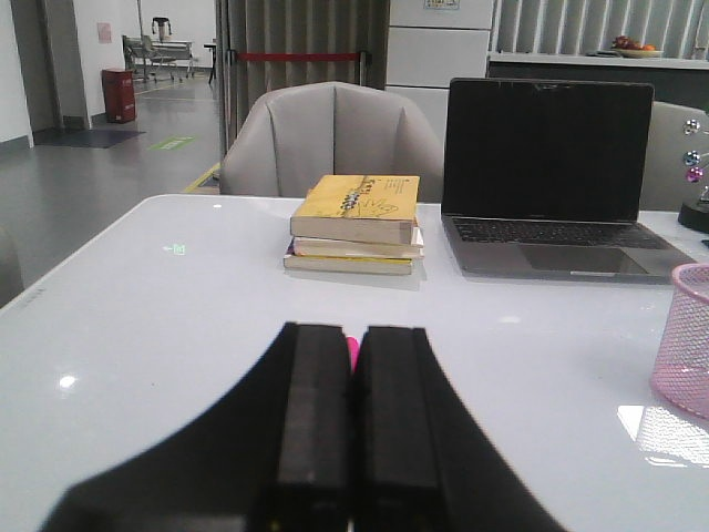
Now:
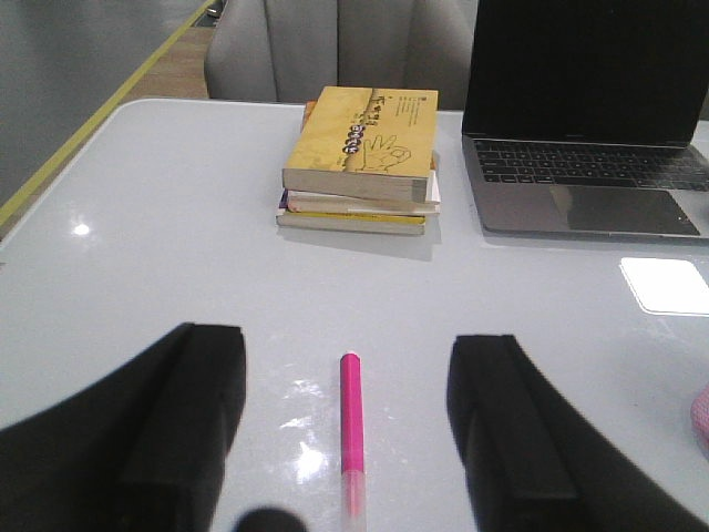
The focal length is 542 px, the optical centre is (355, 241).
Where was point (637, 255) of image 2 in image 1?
[598, 289]
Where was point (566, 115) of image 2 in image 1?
[528, 198]
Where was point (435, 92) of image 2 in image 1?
[417, 177]
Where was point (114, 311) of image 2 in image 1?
[142, 320]
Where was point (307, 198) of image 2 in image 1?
[311, 243]
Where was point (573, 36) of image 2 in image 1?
[525, 133]
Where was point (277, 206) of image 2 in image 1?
[284, 254]
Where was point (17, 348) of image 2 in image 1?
[55, 342]
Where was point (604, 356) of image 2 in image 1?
[572, 349]
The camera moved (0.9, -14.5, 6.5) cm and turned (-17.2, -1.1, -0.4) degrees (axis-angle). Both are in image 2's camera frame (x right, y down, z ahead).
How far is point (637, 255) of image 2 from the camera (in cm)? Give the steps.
Match in image 1: (598, 289)
Lens distortion: small
With the camera's turn undone = (598, 289) rotated by (17.2, 1.1, 0.4) degrees = (616, 126)
Disparity in y = 126 - 255 = -129 px
Pixels from centre = 126 - 241 = -115 px
Depth = (focal length × move down - pixels from centre × move ahead) / disparity = (542 × (-14.5) - (-115) × 6.5) / (-129) = (-7859 - (-747.5)) / (-129) = -7111.5 / (-129) = 55.1 cm
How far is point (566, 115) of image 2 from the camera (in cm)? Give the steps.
Match in image 1: (528, 198)
Lens distortion: small
With the camera's turn undone = (528, 198) rotated by (17.2, 1.1, 0.4) degrees = (554, 25)
Disparity in y = 25 - 115 = -90 px
Pixels from centre = 25 - 241 = -216 px
Depth = (focal length × move down - pixels from centre × move ahead) / disparity = (542 × (-14.5) - (-216) × 6.5) / (-90) = (-7859 - (-1404)) / (-90) = -6455 / (-90) = 71.7 cm
